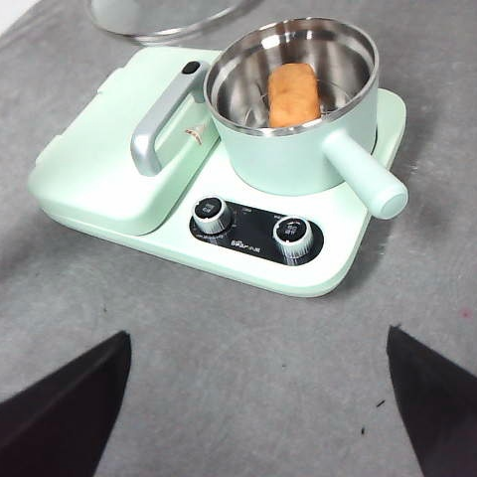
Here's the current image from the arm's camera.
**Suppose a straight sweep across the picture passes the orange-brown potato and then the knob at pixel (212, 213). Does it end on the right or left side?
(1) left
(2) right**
1

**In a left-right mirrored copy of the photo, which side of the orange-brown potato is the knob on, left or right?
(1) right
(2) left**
1

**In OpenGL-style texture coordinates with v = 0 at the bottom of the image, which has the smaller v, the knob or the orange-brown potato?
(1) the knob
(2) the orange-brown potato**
1

